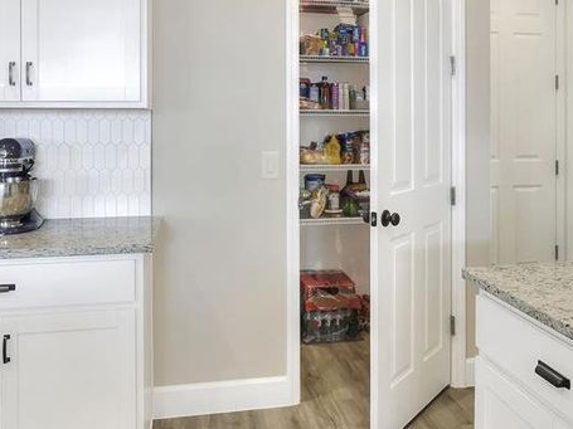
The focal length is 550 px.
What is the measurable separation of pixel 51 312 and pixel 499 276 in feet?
4.52

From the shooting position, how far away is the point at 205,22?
7.68 ft

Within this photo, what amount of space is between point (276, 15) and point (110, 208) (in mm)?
1109

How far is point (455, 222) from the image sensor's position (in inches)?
103

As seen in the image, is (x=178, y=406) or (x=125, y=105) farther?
(x=178, y=406)

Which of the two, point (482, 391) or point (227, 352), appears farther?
point (227, 352)

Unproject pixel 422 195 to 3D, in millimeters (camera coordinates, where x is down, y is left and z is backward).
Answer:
(-85, -576, -2327)

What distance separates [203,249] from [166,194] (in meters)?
0.29

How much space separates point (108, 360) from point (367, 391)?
1347mm

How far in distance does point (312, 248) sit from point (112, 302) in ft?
6.45

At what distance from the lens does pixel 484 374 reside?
147 cm

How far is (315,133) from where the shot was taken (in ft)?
11.3

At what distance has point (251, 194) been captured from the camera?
247 centimetres

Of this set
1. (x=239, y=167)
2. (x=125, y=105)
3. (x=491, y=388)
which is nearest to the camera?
(x=491, y=388)

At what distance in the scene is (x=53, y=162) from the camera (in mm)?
2332

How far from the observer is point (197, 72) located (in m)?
2.36

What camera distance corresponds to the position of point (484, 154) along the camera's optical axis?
8.71ft

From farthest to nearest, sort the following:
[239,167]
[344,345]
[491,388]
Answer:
[344,345]
[239,167]
[491,388]

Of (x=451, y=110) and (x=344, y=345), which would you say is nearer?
(x=451, y=110)

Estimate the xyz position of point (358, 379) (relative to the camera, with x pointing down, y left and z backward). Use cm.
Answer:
(82, -37, -289)

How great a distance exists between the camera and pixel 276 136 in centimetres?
246

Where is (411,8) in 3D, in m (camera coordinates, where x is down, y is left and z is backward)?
(-0.84, -0.51, -2.15)

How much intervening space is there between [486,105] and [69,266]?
78.0 inches
